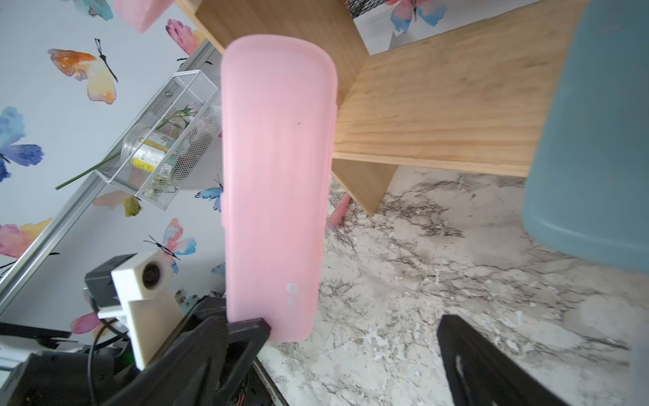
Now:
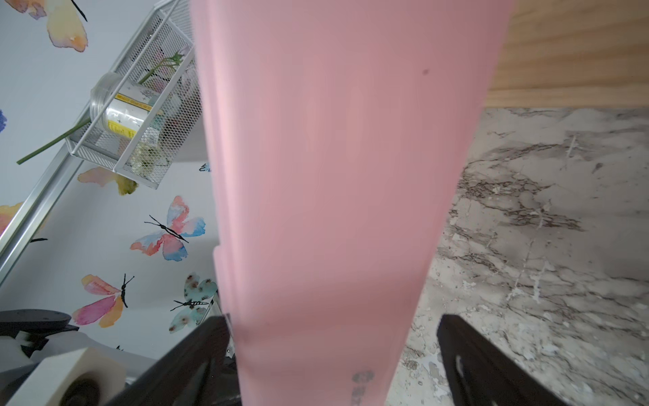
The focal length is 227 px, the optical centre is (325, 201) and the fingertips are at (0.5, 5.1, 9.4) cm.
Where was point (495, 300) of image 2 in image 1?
[414, 287]
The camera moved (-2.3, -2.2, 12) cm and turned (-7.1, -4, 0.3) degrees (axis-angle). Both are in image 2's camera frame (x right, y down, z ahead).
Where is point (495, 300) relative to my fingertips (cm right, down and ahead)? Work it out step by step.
Same point in image 1: (414, 287)
Lens distortion: small
With the camera's turn undone = (414, 287) rotated by (7.1, 4, -0.3) degrees = (429, 258)
Shift in x = 429 - 495 = -66 px
Pixels from centre = 429 - 325 = 104 px
Depth = (focal length · move right - pixels from centre · move ahead) / shift = (227 · (-2.3) - 104 · 12) / (-66) = (-522.1 - 1248) / (-66) = -1770.1 / (-66) = 26.8 cm
Right of the camera ≈ 20.0 cm
Down from the camera ≈ 10.9 cm
Offset = (right, down, depth) - fingertips = (20.0, 10.9, 26.8) - (0.5, 5.1, 9.4) = (19.5, 5.8, 17.4) cm
Is that point where the fingertips would close? no
